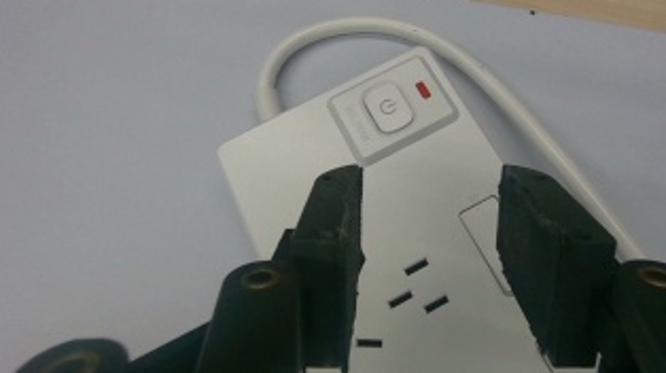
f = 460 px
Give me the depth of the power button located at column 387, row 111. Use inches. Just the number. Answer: 6.2
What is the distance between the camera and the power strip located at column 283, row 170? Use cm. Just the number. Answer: 15.6
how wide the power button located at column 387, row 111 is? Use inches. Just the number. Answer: 0.5
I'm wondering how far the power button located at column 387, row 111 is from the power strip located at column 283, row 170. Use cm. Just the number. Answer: 4.1
